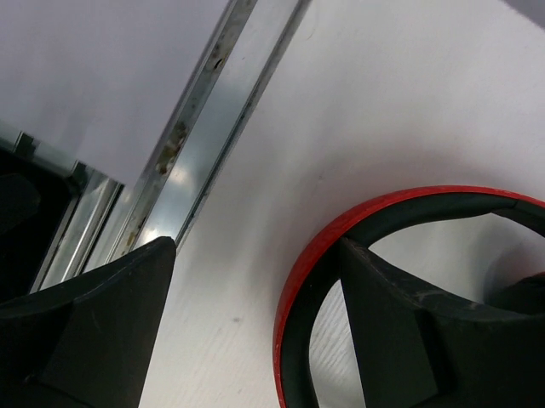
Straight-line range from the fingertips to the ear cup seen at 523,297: 152 mm.
